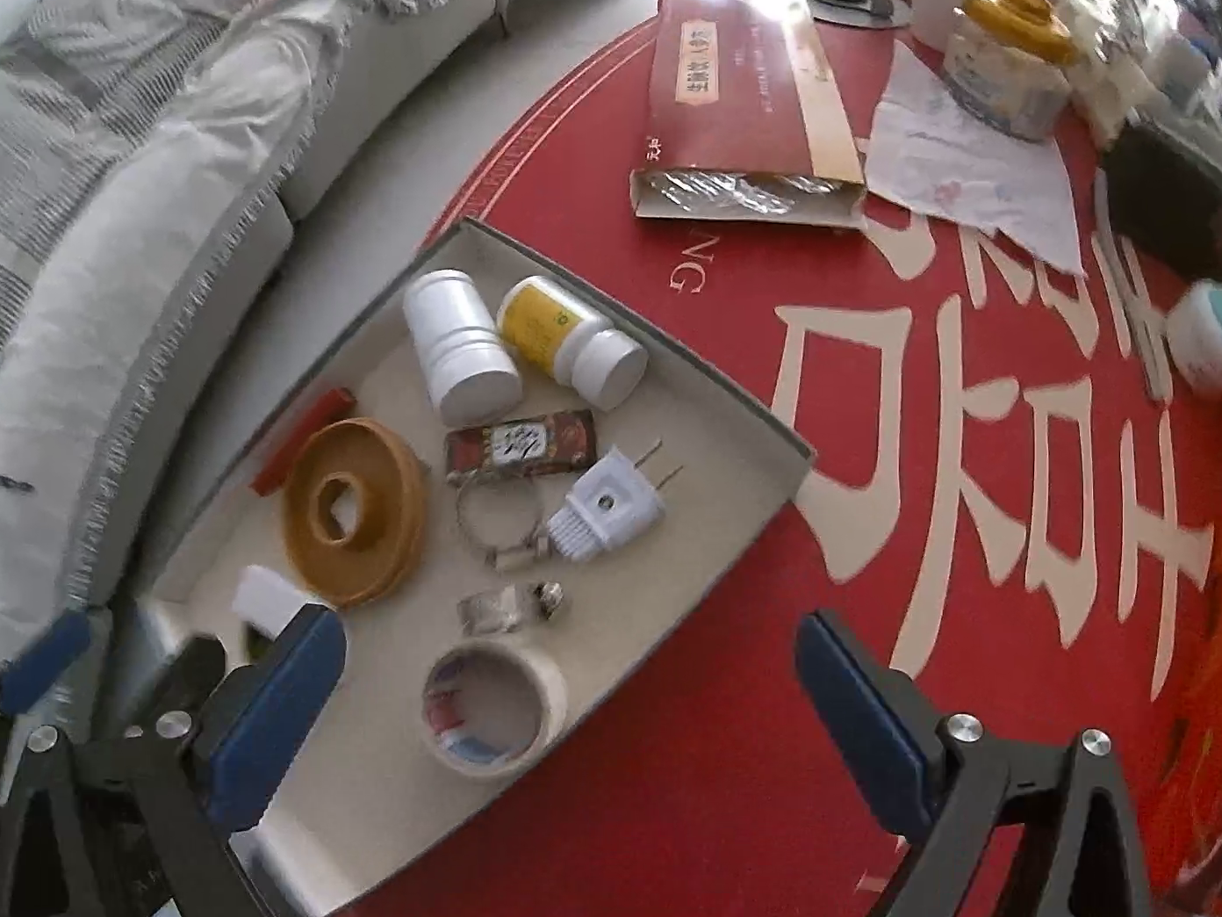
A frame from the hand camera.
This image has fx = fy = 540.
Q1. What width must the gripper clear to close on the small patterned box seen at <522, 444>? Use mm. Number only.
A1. 25

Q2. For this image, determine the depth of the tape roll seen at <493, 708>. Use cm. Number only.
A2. 19.9

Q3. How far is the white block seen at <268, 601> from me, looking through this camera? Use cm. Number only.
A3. 19.5

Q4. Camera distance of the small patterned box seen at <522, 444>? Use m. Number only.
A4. 0.224

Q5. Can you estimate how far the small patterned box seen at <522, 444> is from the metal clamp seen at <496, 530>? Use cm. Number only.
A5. 3.8

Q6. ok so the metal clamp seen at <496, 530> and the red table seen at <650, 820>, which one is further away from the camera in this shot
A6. metal clamp

